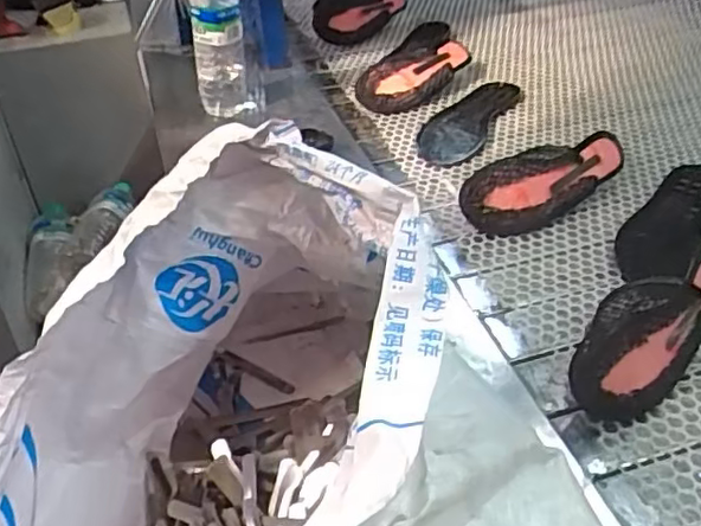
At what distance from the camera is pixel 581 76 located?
44.31 inches

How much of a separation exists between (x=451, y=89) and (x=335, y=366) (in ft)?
1.929

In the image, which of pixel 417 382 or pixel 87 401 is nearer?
pixel 417 382

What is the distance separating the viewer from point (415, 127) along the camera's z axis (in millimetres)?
1015

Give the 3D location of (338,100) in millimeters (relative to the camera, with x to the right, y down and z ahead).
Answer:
(-19, -247, 1093)

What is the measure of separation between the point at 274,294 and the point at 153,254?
0.668 ft

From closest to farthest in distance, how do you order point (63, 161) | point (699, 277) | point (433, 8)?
point (699, 277) → point (63, 161) → point (433, 8)

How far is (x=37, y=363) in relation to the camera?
0.422m

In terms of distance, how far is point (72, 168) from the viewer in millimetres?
1131

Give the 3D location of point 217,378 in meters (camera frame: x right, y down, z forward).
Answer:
(-0.120, 0.104, 0.647)

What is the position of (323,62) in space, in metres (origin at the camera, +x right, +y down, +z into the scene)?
(-0.044, -0.335, 1.205)

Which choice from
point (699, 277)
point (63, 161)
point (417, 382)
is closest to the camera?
point (417, 382)

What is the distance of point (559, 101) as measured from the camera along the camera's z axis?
3.379 ft

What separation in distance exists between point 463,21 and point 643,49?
0.316 meters

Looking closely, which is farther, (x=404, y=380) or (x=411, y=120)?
(x=411, y=120)

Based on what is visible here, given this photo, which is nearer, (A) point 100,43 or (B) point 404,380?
(B) point 404,380

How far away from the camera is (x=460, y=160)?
922mm

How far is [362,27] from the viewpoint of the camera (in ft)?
4.079

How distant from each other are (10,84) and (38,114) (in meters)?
0.061

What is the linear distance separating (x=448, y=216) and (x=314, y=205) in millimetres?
364

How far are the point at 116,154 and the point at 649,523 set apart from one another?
88.5cm

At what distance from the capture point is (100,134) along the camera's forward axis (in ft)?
3.469

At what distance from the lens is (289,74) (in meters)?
1.129
